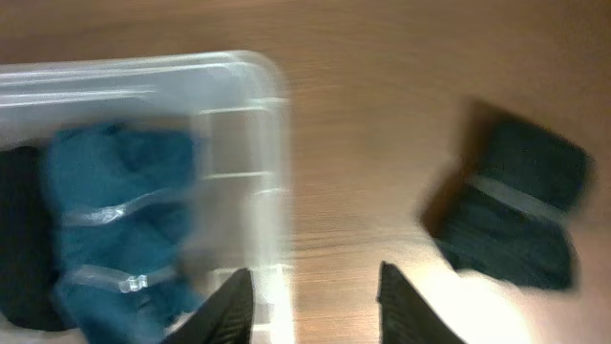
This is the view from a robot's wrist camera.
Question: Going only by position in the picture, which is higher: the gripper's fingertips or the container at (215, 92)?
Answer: the container at (215, 92)

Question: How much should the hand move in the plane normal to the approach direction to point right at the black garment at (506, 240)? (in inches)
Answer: 8 inches right, 4 inches down

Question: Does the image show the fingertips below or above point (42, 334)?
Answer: above

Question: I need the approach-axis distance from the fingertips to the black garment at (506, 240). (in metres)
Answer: 0.17 metres

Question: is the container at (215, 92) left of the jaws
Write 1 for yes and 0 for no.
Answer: 1

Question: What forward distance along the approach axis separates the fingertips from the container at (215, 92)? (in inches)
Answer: 10 inches

